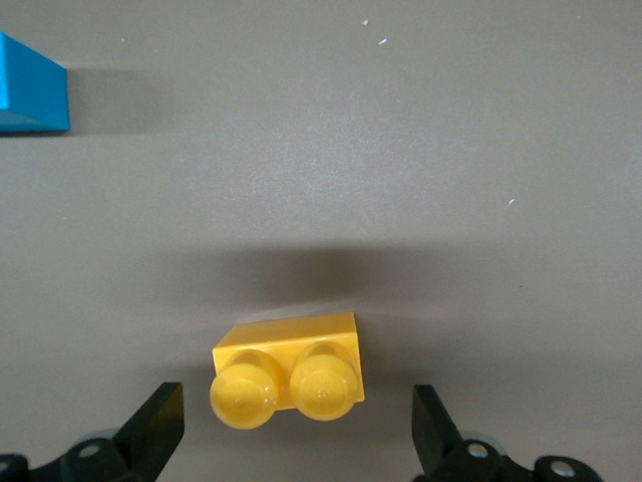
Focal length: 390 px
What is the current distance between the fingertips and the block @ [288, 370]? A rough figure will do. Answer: Straight-line range from the fingertips to the block @ [288, 370]: 0.01 m.
